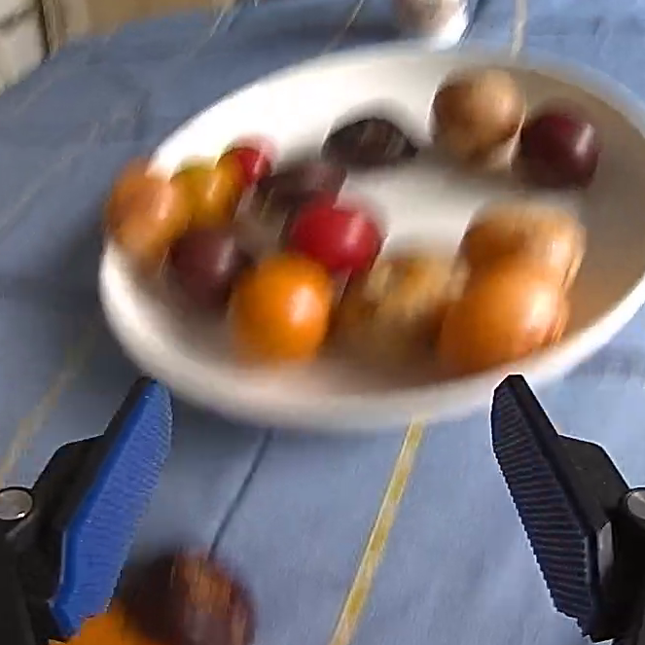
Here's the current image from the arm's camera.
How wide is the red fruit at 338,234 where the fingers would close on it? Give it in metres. 0.032 m.
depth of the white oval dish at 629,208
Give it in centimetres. 22.8 cm.
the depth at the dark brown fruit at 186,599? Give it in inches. 5.3 in.
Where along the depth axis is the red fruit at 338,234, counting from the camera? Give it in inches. 8.3 in.
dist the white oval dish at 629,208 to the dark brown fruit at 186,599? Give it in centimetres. 21.6 cm.
